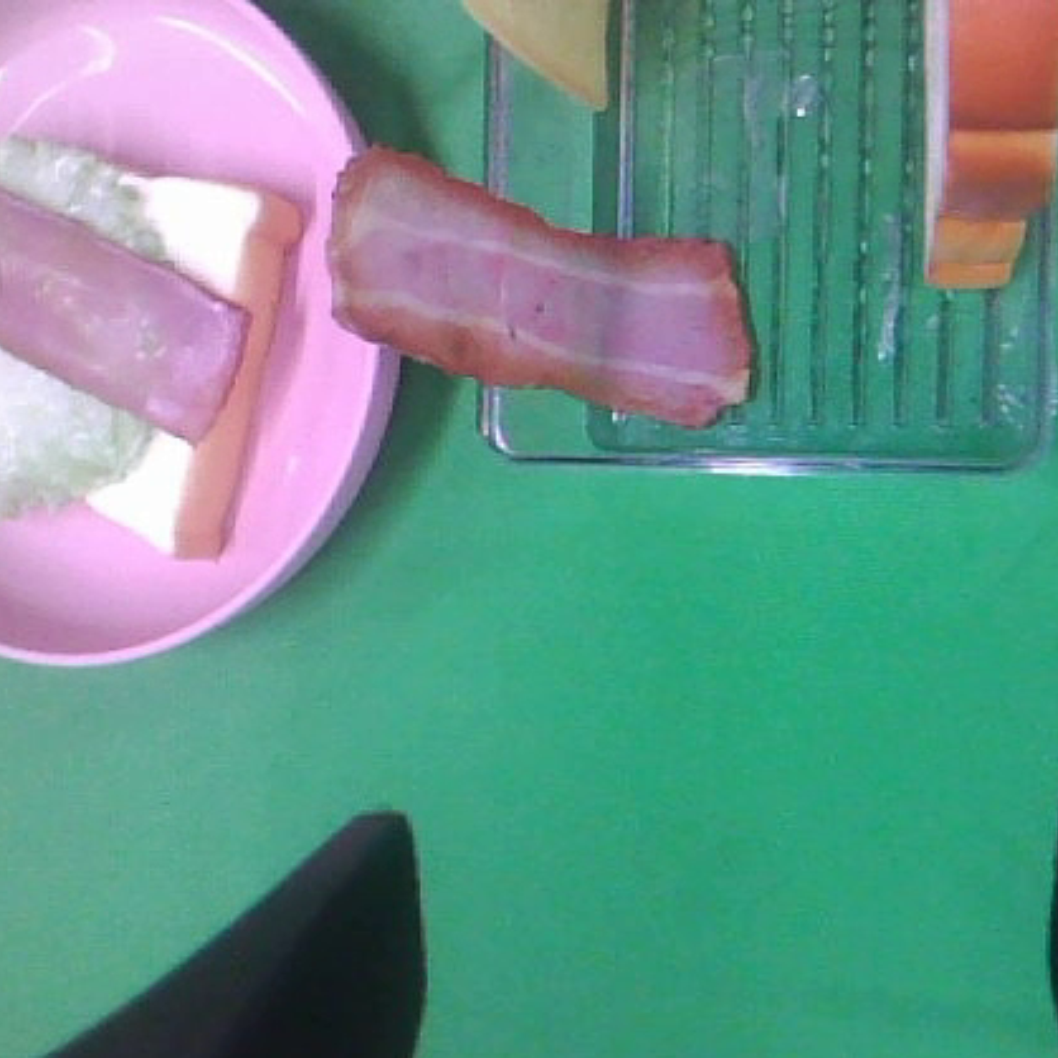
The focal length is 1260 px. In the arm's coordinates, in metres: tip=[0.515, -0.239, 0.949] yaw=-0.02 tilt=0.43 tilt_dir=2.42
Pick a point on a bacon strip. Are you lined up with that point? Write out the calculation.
Bacon strip: at (454, 277)
Where the gripper would land: (968, 619)
Gap right in the image ≈ -0.111 m
Gap up in the image ≈ 0.080 m
Image right, in the arm's axes = (cos(yaw), sin(yaw)) = (cos(-0.02), sin(-0.02)) = (1.000, -0.020)
Image up, in the arm's axes = (-sin(yaw), cos(yaw)) = (0.020, 1.000)
Move = gap right × image right + gap up × image up = -0.111 × (1.000, -0.020) + 0.080 × (0.020, 1.000) = (-0.109, 0.082) m
New position = tip + move = (0.515, -0.239) + (-0.109, 0.082) = (0.406, -0.157) m
Distance to move = √((-0.109)² + 0.082²) = 0.136 m
Lined up (within 0.02 m)? 0.136 ≥ 0.02, so no
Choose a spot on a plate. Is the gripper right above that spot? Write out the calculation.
Plate: at (168, 87)
Where the gripper would land: (968, 619)
Gap right in the image ≈ -0.240 m
Gap up in the image ≈ 0.146 m
Image right, in the arm's axes = (cos(yaw), sin(yaw)) = (cos(-0.02), sin(-0.02)) = (1.000, -0.020)
Image up, in the arm's axes = (-sin(yaw), cos(yaw)) = (0.020, 1.000)
Move = gap right × image right + gap up × image up = -0.240 × (1.000, -0.020) + 0.146 × (0.020, 1.000) = (-0.237, 0.151) m
New position = tip + move = (0.515, -0.239) + (-0.237, 0.151) = (0.278, -0.088) m
Distance to move = √((-0.237)² + 0.151²) = 0.281 m
Lined up (within 0.02 m)? 0.281 ≥ 0.02, so no
